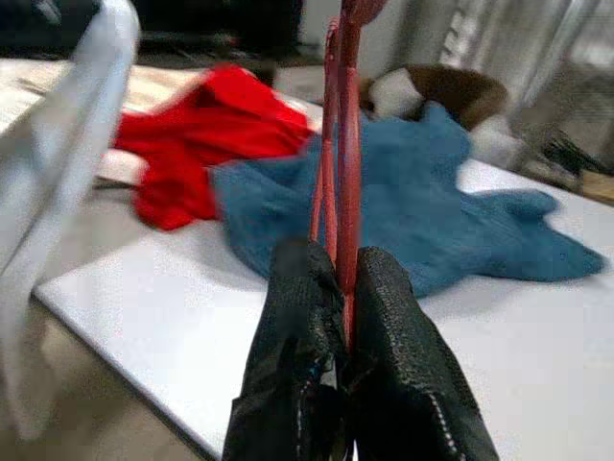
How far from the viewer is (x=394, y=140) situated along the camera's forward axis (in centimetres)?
39.9

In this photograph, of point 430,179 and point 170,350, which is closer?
point 170,350

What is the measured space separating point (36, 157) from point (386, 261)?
0.774ft

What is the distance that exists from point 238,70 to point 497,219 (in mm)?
304

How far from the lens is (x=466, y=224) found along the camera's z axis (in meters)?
0.37

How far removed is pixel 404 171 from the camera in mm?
391

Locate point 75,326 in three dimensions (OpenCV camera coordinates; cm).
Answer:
(-14.4, 6.1, 24.4)

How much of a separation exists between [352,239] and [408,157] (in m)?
0.34

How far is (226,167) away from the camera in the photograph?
34.4 centimetres

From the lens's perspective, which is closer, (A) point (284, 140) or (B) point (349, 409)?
(B) point (349, 409)

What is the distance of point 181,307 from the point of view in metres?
0.27

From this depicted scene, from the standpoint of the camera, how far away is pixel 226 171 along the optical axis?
1.104ft

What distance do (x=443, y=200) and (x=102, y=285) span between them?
0.32 meters

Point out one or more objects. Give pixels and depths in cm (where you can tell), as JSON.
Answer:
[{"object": "blue cloth", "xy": [432, 216], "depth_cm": 37.1}, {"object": "red hanger", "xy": [338, 144]}]

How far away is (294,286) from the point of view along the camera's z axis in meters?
0.07

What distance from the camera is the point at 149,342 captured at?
9.57 inches

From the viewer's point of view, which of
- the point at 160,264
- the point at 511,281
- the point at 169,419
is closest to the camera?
the point at 169,419

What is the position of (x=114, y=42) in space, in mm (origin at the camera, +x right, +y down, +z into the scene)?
(-108, -105, 221)
